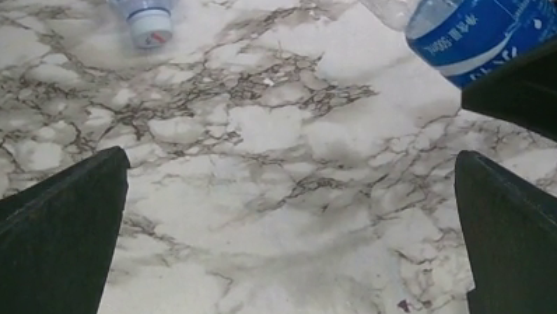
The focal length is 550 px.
(1) right or left: to end up in the horizontal centre of the frame, which way does the white cap at (150, 24) move?
Solution: right
(2) Would the fingertips undershoot the level of the white cap at (150, 24) were the gripper moved 0.5 metres forward along its axis? Reply YES or NO.
Solution: NO.
